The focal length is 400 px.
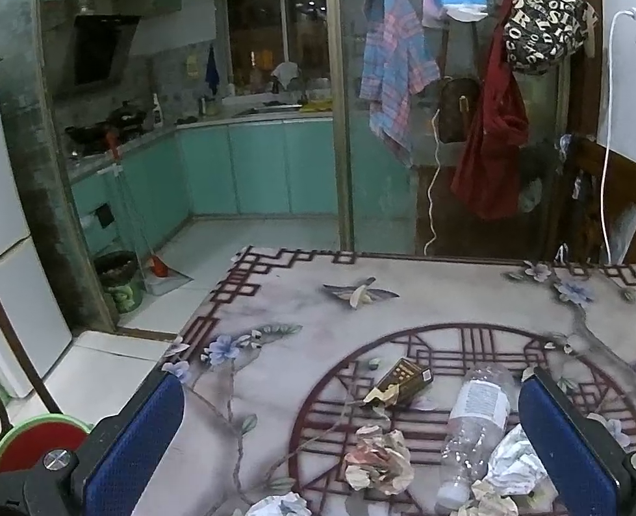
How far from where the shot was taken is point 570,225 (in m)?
0.958

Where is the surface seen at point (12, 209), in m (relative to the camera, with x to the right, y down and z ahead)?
(-1.355, -0.210, 1.380)

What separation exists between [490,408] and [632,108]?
83.6 centimetres

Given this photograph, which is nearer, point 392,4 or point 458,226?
point 392,4

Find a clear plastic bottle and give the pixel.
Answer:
(469, 426)

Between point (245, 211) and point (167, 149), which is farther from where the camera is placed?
point (245, 211)

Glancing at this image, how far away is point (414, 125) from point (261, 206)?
6.393 ft

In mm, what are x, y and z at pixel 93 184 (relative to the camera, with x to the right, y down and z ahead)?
(-1232, -401, 1926)

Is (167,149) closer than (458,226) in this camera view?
No

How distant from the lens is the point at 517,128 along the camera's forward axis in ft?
2.881

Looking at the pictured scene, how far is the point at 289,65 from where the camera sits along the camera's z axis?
9.043 ft

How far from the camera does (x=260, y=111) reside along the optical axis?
2.840 meters

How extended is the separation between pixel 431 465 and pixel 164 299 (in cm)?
195.1

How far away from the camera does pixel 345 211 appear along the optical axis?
4.183 feet

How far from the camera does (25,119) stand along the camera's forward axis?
1.348m

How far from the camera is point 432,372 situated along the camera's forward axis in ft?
1.625

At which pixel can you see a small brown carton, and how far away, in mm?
(400, 378), 471 mm

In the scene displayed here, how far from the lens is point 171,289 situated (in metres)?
2.160

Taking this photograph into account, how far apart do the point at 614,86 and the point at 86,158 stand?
2.510 metres

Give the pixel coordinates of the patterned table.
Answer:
[398, 319]
